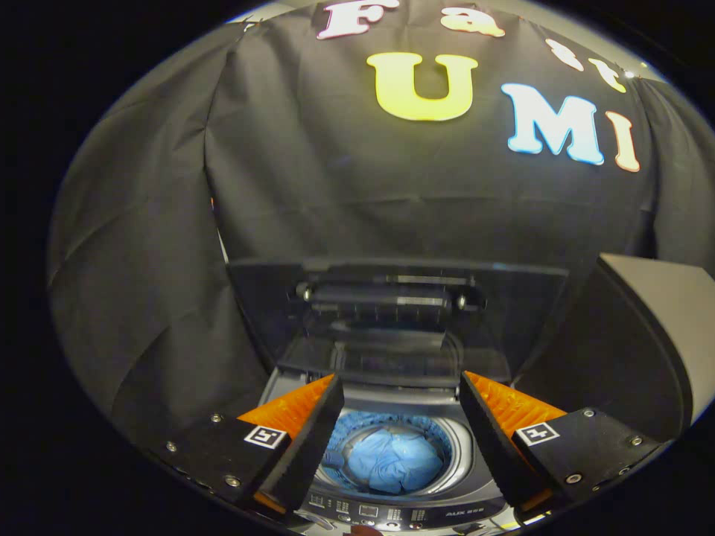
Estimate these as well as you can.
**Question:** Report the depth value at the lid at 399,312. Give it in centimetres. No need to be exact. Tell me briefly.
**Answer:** In camera coordinates, the lid at 399,312 has a depth of 23 cm.

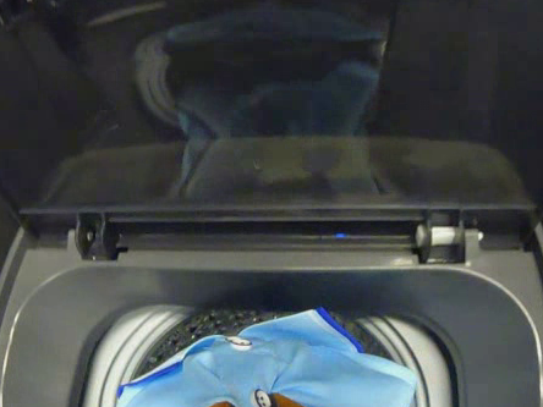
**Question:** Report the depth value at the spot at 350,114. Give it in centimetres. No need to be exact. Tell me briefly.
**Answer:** In camera coordinates, the spot at 350,114 has a depth of 19 cm.

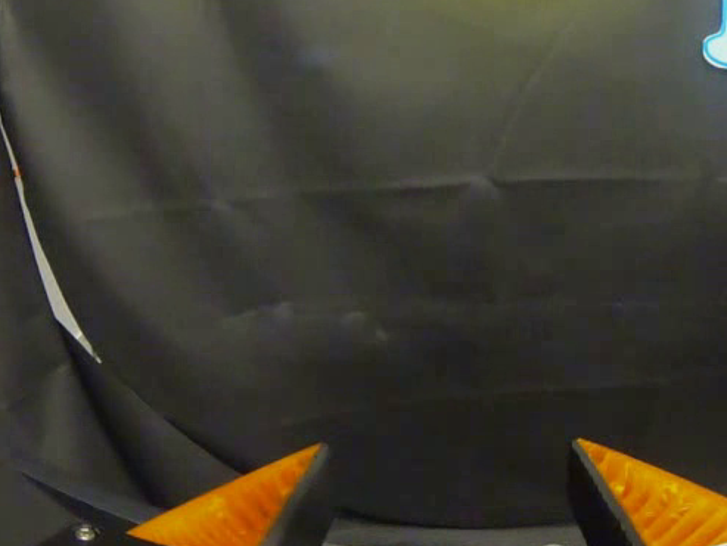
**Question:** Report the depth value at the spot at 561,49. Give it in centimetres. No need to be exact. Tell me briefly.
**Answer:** In camera coordinates, the spot at 561,49 has a depth of 47 cm.

